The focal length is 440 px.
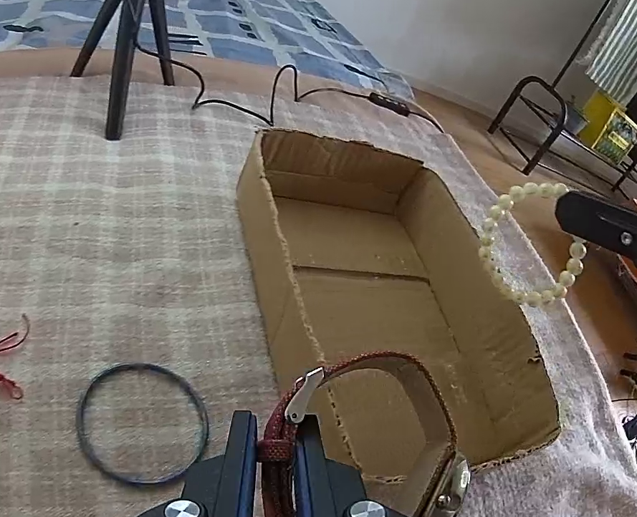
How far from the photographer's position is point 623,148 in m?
1.900

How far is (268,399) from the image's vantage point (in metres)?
0.243

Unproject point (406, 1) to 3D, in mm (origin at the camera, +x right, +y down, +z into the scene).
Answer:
(390, -1083, 1608)

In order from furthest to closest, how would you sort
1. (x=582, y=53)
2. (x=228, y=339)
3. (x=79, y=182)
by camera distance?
(x=582, y=53), (x=79, y=182), (x=228, y=339)

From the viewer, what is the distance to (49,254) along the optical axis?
0.821 feet

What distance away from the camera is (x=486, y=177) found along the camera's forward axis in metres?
1.533

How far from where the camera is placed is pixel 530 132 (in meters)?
2.177

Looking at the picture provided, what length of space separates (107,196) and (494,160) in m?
1.701

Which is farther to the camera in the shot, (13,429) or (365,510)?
(13,429)

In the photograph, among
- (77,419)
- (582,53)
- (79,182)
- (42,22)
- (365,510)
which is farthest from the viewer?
(582,53)

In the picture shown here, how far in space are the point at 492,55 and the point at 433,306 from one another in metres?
2.008

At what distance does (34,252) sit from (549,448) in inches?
16.02

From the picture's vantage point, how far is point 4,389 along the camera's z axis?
18.2 centimetres

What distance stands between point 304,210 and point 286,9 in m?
0.887

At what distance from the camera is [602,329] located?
1.180m

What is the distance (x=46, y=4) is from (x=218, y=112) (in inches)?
19.95

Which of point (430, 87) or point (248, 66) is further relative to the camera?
point (430, 87)

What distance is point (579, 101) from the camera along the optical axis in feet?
6.098

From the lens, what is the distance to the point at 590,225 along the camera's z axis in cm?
16.0

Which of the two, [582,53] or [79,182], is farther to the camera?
[582,53]

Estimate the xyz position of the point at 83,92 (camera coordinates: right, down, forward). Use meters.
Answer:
(-0.238, -0.183, 0.393)

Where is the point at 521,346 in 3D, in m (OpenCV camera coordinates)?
(0.147, 0.058, 0.288)

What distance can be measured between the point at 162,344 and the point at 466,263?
9.37 inches
